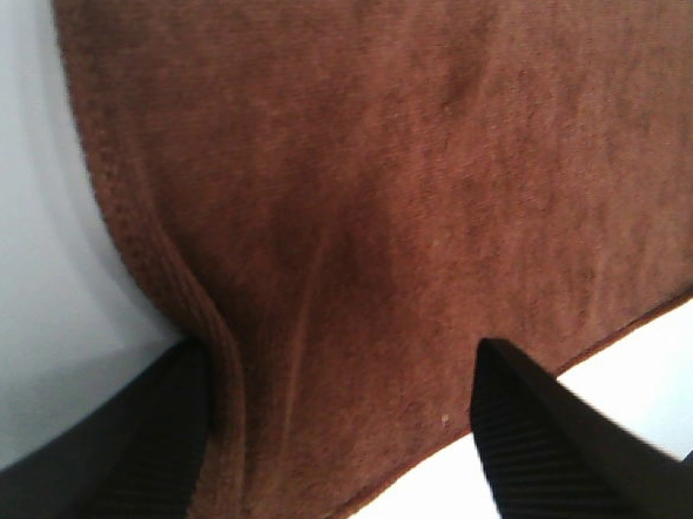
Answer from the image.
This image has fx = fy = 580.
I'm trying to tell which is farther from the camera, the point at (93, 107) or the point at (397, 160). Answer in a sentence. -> Of the point at (93, 107) and the point at (397, 160), the one farther from the camera is the point at (397, 160).
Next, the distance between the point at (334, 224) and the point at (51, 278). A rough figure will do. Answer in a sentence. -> Taking depth into account, the point at (334, 224) and the point at (51, 278) are 61 mm apart.
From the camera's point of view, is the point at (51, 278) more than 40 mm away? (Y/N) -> Y
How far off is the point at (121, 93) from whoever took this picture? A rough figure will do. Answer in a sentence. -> The picture puts the point at (121, 93) at a depth of 102 mm.
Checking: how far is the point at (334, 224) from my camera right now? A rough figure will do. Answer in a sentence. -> The camera sees the point at (334, 224) at a depth of 136 mm.
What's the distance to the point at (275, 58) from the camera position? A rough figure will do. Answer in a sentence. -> From the lens, the point at (275, 58) is about 119 mm away.
